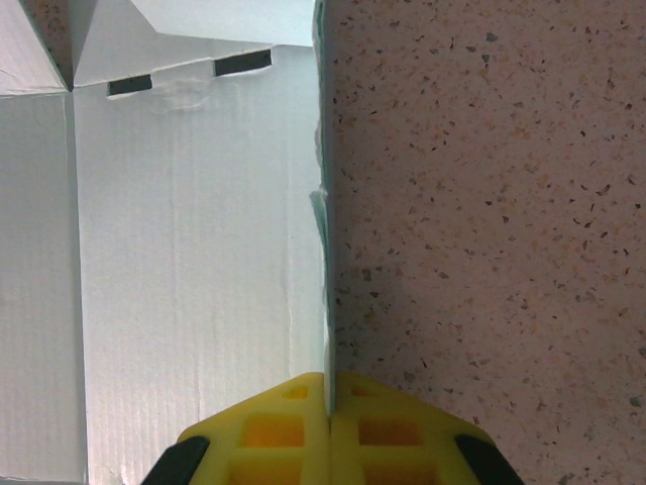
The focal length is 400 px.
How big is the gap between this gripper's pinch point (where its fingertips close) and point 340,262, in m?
0.07

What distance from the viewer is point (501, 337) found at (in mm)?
143

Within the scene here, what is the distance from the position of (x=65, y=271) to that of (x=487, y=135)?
0.17 m

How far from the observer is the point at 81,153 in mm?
152

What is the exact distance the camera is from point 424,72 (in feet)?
0.51

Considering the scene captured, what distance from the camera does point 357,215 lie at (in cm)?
15.2

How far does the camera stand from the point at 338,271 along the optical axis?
151 mm

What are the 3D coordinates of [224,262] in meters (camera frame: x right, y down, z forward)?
(-0.037, 0.006, 0.147)

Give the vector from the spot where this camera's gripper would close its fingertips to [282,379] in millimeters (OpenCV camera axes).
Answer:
(-17, 13, 49)

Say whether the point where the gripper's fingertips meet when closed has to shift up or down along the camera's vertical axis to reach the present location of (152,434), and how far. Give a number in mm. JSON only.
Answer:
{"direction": "down", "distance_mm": 35}

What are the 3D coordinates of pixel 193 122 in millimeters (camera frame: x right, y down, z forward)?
(-50, -47, 149)

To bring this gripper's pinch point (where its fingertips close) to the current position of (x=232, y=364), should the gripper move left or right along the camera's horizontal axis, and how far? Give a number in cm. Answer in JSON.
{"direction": "left", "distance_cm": 3.5}

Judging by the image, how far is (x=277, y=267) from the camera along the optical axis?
0.14 m

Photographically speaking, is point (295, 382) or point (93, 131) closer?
point (295, 382)

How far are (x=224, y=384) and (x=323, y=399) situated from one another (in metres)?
0.08

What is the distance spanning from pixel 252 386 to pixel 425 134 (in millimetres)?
115

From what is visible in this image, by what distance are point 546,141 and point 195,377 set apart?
159 millimetres

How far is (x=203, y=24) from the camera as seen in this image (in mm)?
147

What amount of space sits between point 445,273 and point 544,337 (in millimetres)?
42

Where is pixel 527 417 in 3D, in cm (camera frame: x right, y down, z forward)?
(7.2, 6.1, 13.9)

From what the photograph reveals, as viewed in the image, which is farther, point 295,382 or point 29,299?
point 29,299

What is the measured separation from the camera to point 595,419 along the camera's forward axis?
0.14m

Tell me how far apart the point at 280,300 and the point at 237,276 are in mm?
18

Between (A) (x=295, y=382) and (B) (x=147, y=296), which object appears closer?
(A) (x=295, y=382)

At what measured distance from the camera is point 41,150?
153 millimetres
